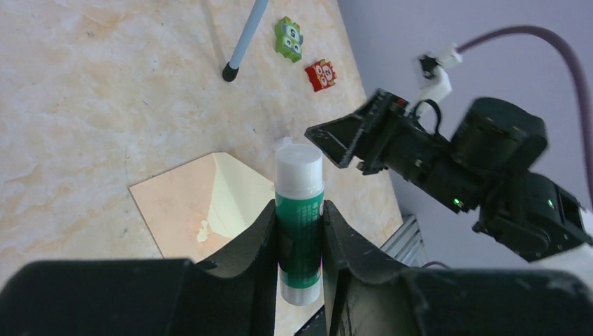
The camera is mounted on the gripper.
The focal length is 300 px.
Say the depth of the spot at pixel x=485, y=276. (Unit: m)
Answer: 0.034
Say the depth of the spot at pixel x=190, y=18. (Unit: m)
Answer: 0.410
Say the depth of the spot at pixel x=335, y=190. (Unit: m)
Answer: 0.577
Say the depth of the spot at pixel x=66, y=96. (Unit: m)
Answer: 0.290
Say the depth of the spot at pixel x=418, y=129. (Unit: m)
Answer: 0.355
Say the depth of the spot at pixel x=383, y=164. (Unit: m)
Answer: 0.376
